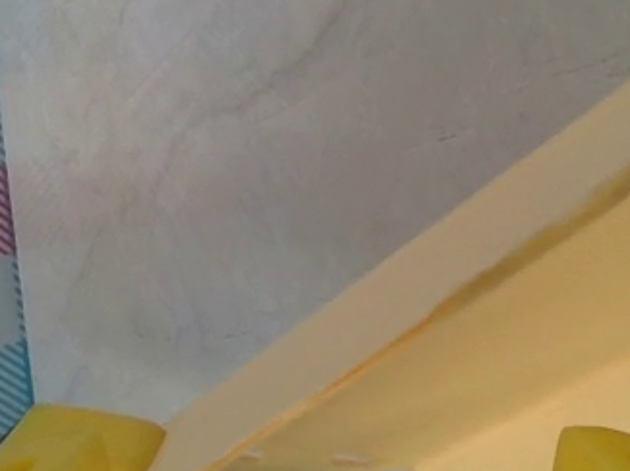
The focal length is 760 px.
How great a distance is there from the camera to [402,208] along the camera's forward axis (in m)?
0.306

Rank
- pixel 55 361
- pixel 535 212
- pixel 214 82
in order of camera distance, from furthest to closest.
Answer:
pixel 55 361 → pixel 214 82 → pixel 535 212

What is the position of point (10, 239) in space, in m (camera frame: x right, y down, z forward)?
(-0.295, 0.003, 0.740)

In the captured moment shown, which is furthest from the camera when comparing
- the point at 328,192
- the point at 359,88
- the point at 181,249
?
the point at 181,249

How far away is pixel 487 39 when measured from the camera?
260 millimetres

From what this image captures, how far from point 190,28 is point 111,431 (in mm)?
286

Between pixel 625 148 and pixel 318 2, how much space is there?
257 millimetres

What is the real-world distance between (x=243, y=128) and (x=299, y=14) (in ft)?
0.236

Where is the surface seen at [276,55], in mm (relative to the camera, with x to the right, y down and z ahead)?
(-18, -84, 352)

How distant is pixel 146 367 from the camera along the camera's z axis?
1.681ft

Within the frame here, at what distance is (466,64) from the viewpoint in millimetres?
269

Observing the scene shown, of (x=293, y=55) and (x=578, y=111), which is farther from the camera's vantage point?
(x=293, y=55)

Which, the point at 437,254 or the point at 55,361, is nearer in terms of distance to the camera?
the point at 437,254

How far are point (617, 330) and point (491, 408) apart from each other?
1.77 inches

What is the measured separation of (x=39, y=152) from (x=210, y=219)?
10.06 inches

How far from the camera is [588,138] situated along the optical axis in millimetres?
94

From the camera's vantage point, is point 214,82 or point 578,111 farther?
point 214,82

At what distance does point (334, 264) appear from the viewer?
1.130 ft

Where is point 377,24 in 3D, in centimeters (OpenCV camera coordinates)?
(2.5, -8.5, 29.9)

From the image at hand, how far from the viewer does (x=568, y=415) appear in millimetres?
227

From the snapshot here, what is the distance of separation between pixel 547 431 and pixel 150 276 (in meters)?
0.311

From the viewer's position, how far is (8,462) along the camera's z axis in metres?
0.084

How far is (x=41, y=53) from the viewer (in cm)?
57.4
